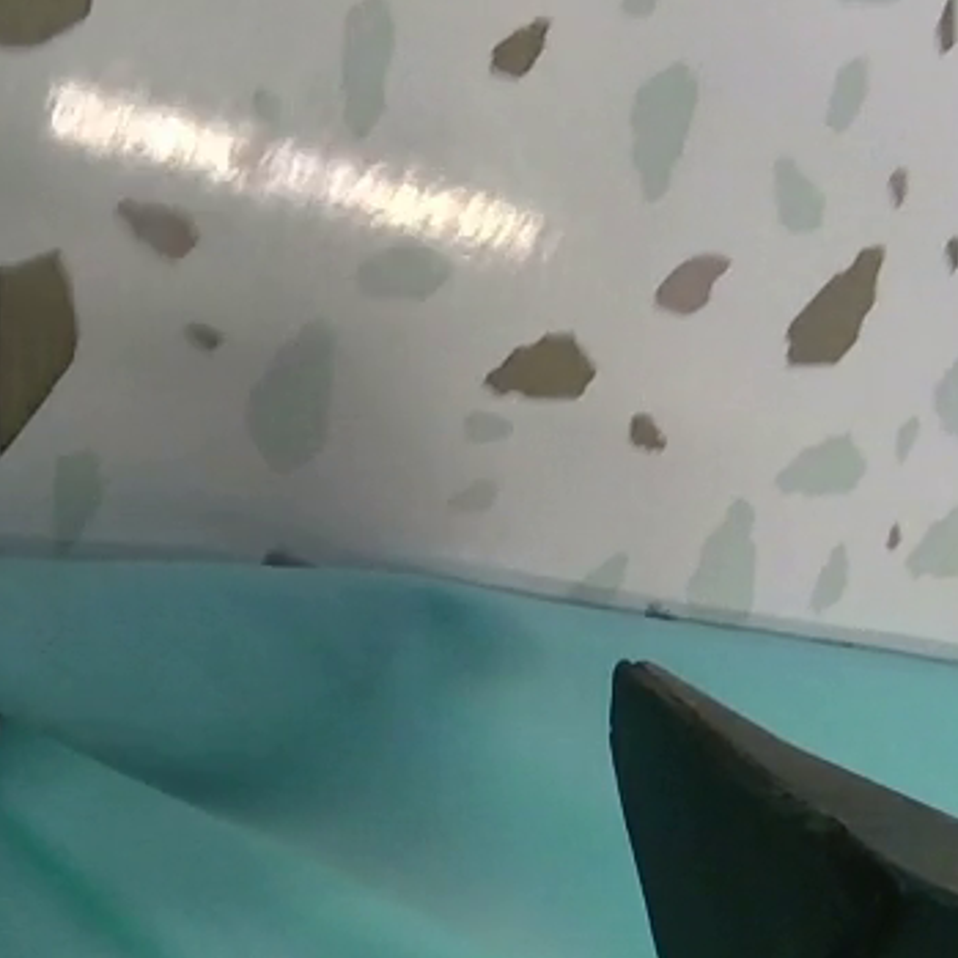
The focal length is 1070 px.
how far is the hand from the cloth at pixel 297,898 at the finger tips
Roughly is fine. 2 inches away.
